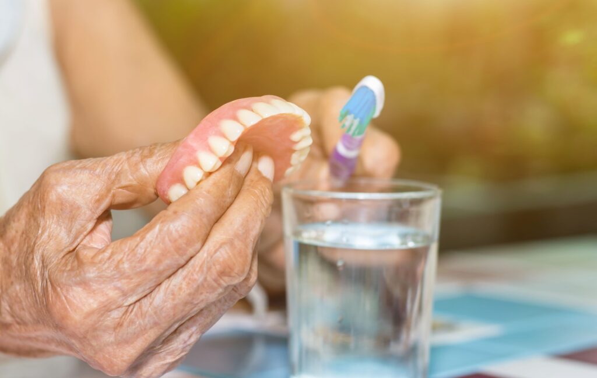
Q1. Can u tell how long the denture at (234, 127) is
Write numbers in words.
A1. Six centimetres

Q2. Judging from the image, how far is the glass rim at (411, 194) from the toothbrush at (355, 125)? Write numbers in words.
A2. Four centimetres

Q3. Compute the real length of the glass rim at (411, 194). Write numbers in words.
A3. Eight centimetres

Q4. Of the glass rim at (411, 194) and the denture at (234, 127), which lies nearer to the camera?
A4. The denture

